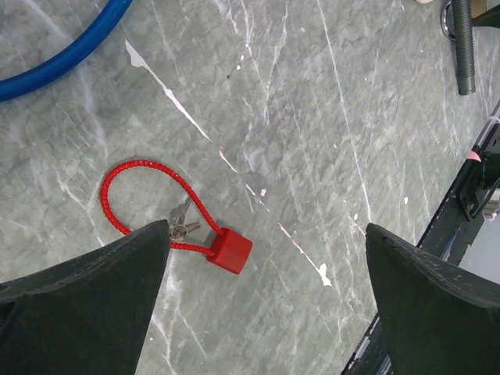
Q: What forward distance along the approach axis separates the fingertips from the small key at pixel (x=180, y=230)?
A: 7.5 cm
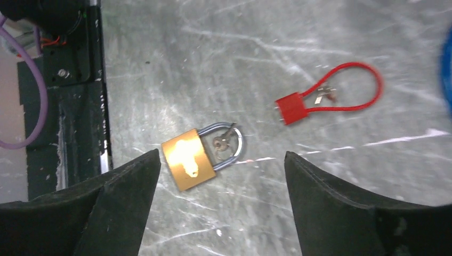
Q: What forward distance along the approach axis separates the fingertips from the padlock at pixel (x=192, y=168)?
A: 6.6 cm
